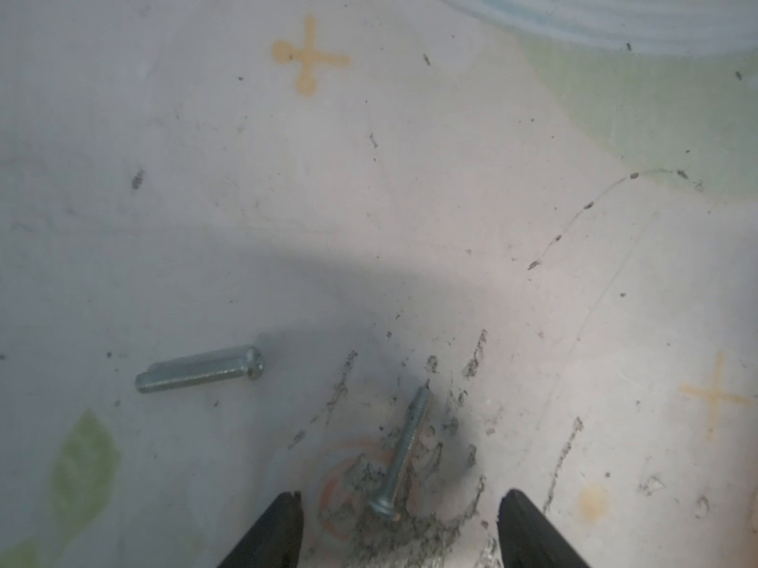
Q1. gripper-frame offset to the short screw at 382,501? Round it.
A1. left 0.01 m, then down 0.01 m, then forward 0.00 m

